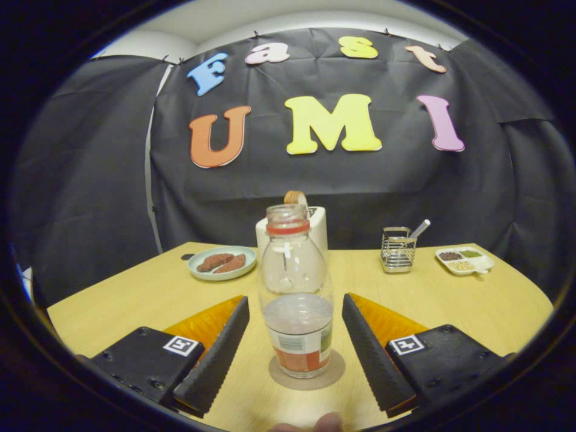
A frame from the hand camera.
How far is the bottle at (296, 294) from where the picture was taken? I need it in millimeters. Depth: 116 mm.
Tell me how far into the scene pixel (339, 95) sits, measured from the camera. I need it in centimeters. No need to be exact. 62 cm, roughly.
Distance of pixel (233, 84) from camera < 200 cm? Yes
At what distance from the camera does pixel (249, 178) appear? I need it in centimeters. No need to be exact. I'd say 74 cm.
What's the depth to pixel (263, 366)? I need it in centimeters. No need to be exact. About 17 cm from the camera.
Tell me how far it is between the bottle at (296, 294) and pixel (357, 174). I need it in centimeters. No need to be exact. Close to 59 cm.
